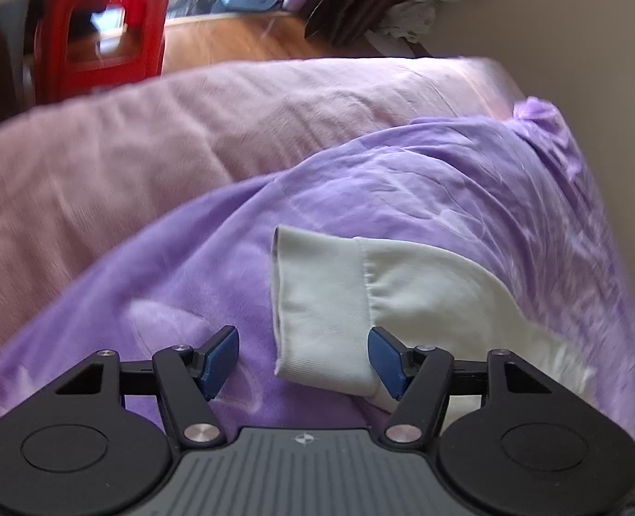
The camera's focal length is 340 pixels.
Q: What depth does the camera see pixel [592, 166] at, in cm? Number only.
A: 142.0
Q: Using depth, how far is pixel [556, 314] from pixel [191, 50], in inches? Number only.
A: 49.1
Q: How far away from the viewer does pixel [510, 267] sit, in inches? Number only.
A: 14.8
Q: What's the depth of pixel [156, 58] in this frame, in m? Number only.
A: 0.665
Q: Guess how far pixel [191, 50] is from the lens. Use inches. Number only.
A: 37.3
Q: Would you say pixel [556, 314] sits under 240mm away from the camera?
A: nope
